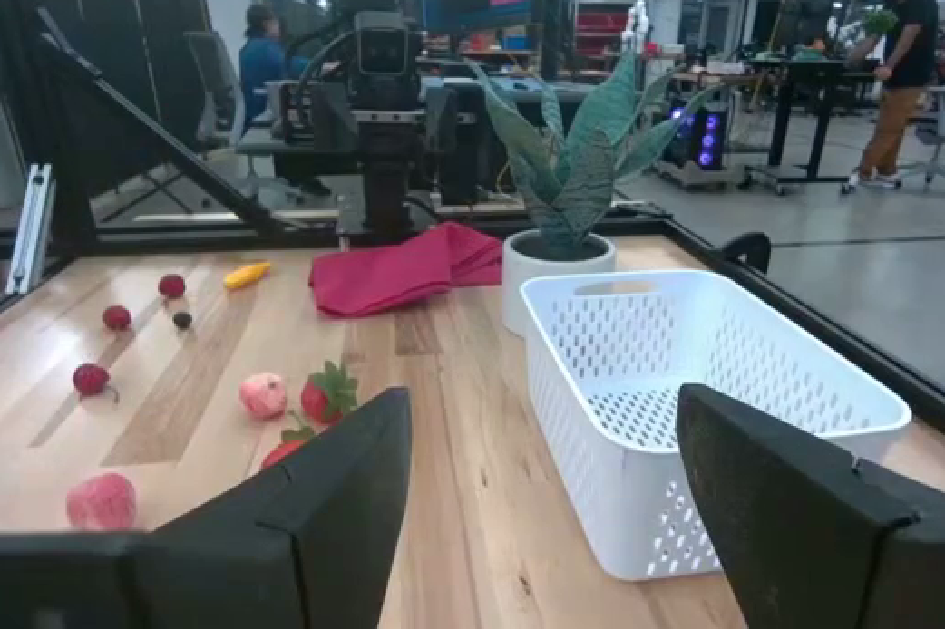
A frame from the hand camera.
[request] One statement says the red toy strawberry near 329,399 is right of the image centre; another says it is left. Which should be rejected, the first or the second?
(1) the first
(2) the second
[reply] (1) the first
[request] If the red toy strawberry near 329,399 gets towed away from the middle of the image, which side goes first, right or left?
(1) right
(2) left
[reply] (2) left
